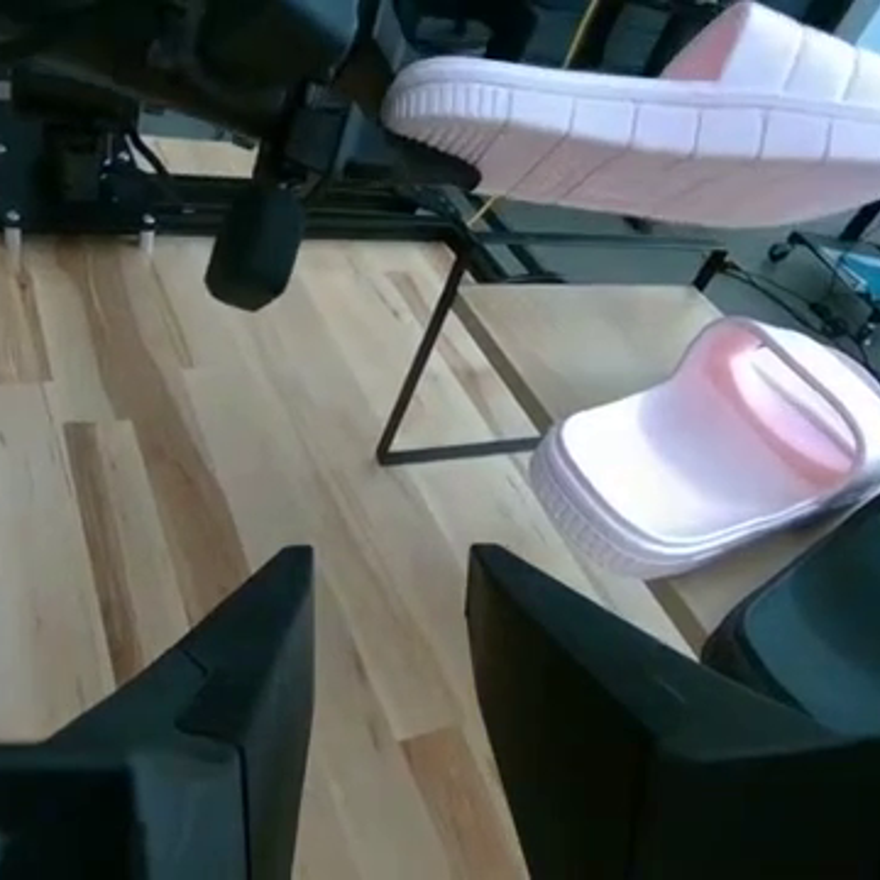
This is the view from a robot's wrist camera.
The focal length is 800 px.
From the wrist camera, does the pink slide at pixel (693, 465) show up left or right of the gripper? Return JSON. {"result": "right"}
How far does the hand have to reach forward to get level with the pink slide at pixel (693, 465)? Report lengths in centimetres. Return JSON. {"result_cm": 22.5}
